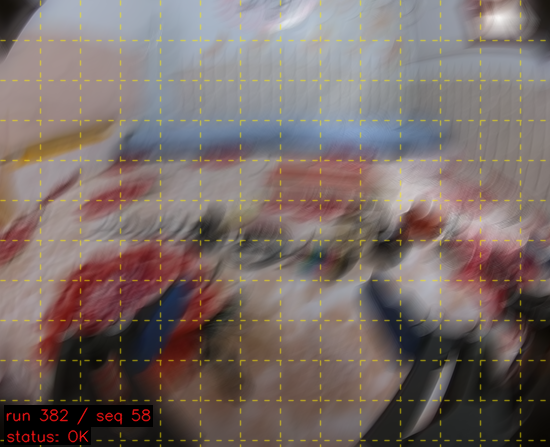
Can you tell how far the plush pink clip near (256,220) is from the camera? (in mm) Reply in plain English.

Its depth is about 353 millimetres.

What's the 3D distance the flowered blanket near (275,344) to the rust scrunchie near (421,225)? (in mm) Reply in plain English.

Around 324 millimetres, point to point.

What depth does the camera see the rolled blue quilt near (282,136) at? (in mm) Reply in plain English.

1019 millimetres from the camera.

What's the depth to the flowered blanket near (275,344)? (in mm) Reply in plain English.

Somewhere near 165 millimetres.

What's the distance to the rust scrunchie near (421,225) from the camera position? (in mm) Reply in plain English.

320 millimetres or so.

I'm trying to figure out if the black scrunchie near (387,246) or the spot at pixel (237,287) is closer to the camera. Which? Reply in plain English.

The spot at pixel (237,287).

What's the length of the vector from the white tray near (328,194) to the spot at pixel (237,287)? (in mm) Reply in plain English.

About 330 millimetres apart.

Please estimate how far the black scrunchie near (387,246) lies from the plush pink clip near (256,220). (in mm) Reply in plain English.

Estimated: 213 millimetres.

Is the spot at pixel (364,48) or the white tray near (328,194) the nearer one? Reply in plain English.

It's the white tray near (328,194).

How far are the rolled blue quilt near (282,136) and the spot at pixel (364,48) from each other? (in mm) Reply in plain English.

They're about 1063 millimetres apart.

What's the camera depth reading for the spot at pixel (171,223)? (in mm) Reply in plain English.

It's 367 millimetres away.

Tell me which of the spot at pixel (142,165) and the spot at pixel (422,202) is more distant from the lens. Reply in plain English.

That would be the spot at pixel (142,165).

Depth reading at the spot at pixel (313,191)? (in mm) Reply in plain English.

About 485 millimetres from the camera.

